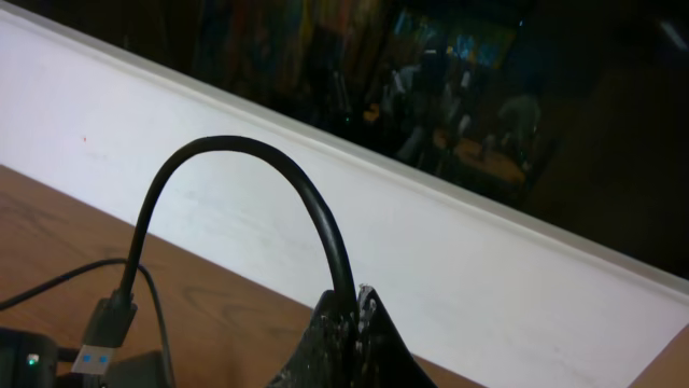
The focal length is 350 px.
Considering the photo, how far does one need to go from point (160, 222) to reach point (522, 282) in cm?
78.9

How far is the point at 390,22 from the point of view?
763 mm

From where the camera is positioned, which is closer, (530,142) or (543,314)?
(543,314)

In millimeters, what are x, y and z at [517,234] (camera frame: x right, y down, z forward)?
(322, 76, 636)

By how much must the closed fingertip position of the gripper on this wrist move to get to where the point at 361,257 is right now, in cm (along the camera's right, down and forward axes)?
(4.1, 9.8, 62.9)

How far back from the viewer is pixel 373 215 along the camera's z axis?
0.68m

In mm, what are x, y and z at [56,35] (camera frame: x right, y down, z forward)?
(-583, -322, 708)

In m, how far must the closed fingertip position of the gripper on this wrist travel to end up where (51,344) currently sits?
0.29

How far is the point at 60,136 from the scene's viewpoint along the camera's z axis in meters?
0.79

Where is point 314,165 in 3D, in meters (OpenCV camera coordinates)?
(-0.051, -0.052, 0.676)

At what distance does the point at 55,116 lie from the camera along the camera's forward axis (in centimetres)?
77.7

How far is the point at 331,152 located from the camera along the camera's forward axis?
2.168ft

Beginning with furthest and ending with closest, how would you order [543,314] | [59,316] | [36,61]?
[36,61] → [543,314] → [59,316]

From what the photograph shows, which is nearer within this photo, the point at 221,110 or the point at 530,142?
the point at 221,110

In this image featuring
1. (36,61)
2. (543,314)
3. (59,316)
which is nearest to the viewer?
(59,316)

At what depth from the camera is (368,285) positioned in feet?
2.44

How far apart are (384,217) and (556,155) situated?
418 millimetres

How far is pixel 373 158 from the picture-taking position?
25.96 inches

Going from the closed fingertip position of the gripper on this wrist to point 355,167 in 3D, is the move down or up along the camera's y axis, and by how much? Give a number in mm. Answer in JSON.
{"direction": "up", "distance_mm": 82}

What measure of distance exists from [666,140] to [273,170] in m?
0.80

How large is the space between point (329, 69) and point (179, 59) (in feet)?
1.33

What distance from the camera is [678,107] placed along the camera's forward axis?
2.248ft

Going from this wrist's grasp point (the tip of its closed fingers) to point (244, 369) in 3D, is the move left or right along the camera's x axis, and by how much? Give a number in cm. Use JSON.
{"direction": "left", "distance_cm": 17.0}

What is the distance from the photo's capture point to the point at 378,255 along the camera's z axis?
0.71 m

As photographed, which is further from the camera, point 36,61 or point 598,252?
point 36,61

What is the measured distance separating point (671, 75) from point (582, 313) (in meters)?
0.49

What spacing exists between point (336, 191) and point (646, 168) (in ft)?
2.15
